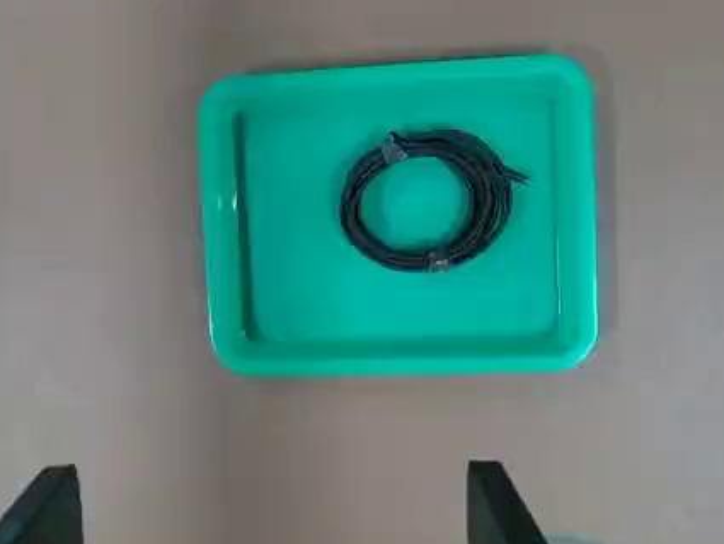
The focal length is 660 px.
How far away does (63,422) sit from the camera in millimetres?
632

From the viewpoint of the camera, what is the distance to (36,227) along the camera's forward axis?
24.07 inches

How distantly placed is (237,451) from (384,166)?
0.298 metres

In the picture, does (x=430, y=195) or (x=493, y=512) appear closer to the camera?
(x=493, y=512)

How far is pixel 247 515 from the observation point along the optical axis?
0.631m

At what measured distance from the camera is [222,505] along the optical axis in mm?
632

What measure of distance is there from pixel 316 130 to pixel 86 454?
0.384 meters

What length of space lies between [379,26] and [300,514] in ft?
1.484

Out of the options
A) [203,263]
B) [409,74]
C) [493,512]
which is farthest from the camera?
[203,263]

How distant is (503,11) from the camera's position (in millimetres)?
566

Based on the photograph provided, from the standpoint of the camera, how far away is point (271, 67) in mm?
582

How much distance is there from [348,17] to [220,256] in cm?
24.0

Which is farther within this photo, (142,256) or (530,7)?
(142,256)

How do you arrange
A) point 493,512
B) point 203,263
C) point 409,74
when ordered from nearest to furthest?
point 493,512
point 409,74
point 203,263

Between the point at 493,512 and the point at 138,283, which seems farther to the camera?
the point at 138,283

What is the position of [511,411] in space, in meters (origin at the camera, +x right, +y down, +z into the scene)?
(0.133, 0.124, 0.606)

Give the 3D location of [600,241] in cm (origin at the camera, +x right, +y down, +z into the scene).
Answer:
(20.5, -2.7, 58.4)

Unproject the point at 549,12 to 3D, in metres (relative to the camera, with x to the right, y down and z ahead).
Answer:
(0.160, -0.222, 0.564)

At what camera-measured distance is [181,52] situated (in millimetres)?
585

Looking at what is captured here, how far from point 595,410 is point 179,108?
0.461 m

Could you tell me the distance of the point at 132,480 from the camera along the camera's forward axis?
63.4cm

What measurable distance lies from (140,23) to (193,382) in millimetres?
339

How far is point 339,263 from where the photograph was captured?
1.969ft
